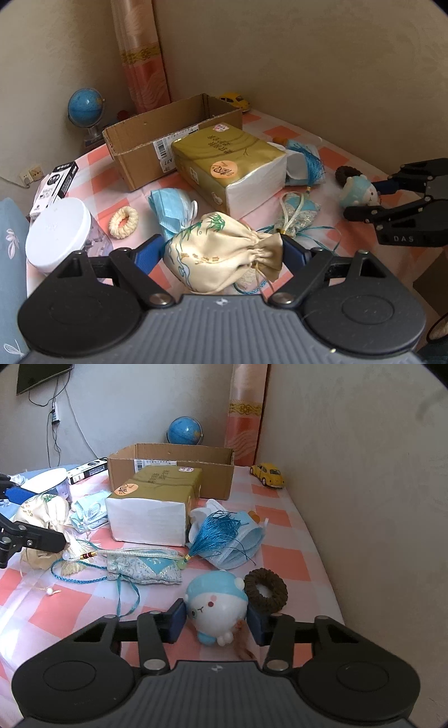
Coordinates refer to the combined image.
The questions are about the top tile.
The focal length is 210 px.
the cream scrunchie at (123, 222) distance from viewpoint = 261 mm
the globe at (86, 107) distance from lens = 822 mm
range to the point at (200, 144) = 270 mm
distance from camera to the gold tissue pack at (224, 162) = 234 mm
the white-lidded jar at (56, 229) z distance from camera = 170 mm
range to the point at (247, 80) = 478 mm
